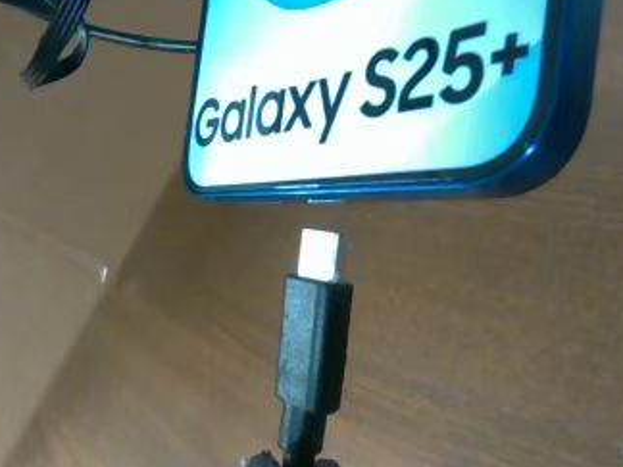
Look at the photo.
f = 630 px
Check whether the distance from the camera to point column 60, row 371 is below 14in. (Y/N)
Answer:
N.
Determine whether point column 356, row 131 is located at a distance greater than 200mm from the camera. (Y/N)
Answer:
N.
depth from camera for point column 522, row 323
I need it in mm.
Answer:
382
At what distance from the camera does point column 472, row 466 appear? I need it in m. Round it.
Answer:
0.35
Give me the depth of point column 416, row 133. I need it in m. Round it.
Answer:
0.08
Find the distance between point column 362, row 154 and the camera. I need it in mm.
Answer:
82
